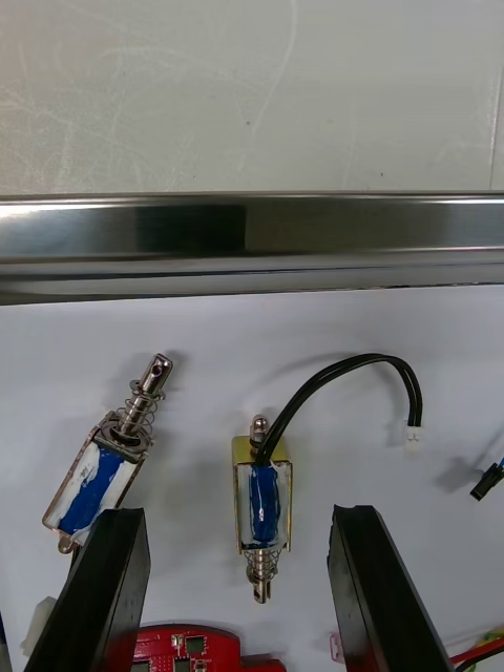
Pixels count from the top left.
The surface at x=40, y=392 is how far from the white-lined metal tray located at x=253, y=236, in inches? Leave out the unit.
2.9

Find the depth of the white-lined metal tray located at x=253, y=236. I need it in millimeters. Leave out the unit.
76

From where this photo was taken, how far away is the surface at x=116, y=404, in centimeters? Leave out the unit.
11.3

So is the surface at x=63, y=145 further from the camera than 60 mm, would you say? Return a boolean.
True

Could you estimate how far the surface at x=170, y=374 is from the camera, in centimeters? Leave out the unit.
11.3

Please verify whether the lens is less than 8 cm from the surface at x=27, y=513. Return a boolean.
False

